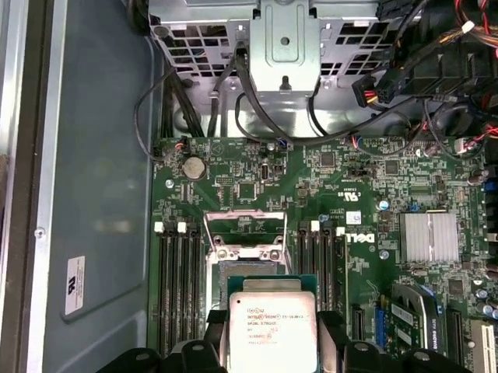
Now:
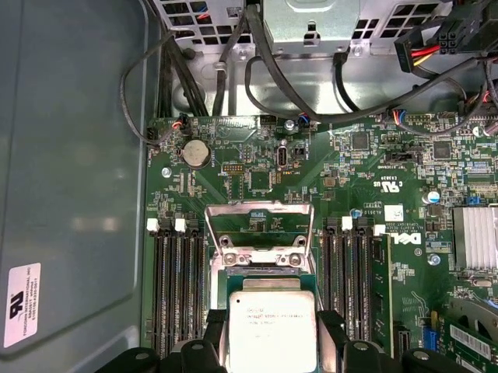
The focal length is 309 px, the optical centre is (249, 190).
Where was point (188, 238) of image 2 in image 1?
[188, 237]
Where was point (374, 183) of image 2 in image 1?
[338, 194]
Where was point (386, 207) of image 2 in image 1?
[347, 212]
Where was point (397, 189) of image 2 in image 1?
[356, 199]
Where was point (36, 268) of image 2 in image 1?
[82, 260]
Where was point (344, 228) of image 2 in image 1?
[313, 230]
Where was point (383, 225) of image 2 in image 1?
[343, 227]
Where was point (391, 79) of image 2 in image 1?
[354, 107]
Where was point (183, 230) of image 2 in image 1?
[184, 231]
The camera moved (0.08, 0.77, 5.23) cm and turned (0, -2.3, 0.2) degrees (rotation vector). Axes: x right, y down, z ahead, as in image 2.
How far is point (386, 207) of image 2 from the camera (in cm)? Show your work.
Match in image 1: (347, 212)
Lens distortion: small
With the camera's turn undone = (347, 212) rotated by (0, 2.3, -0.2) degrees = (361, 212)
Disparity in x = 361 - 386 = -25 px
Pixels from centre = 361 - 249 = 112 px
Depth = (focal length * move right - pixels from centre * move ahead) / disparity = (309 * 0.08 - 112 * 5.23) / (-25) = (24.72 - 585.76) / (-25) = -561.04 / (-25) = 22.4 cm
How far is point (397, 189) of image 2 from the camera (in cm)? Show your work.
Match in image 1: (356, 199)
Lens distortion: small
With the camera's turn undone = (356, 199) rotated by (0, 2.3, -0.2) degrees = (370, 199)
Disparity in x = 370 - 397 = -27 px
Pixels from centre = 370 - 249 = 121 px
Depth = (focal length * move right - pixels from centre * move ahead) / disparity = (309 * 0.08 - 121 * 5.23) / (-27) = (24.72 - 632.83) / (-27) = -608.11 / (-27) = 22.5 cm
